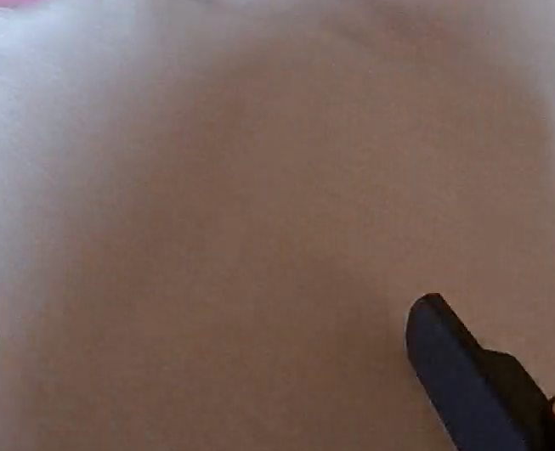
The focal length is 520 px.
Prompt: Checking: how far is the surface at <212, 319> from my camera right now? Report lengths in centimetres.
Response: About 17.5 centimetres

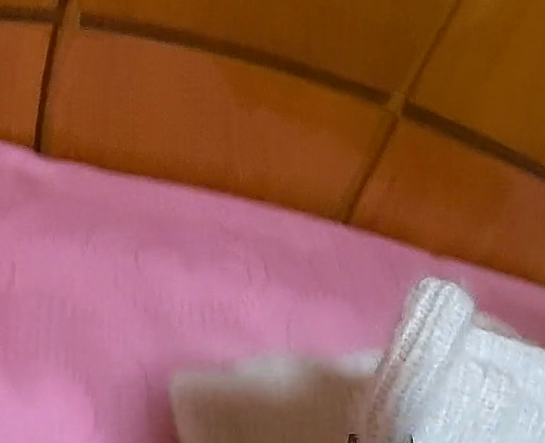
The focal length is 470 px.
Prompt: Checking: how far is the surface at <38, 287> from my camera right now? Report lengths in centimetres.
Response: About 30.6 centimetres

